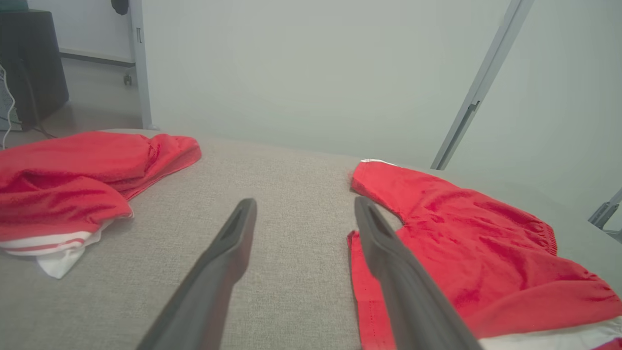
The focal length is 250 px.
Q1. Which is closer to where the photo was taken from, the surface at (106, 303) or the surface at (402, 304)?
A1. surface at (402, 304)

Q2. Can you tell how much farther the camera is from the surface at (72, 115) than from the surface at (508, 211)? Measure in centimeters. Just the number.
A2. 95.6

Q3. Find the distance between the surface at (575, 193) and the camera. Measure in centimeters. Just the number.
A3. 104.8

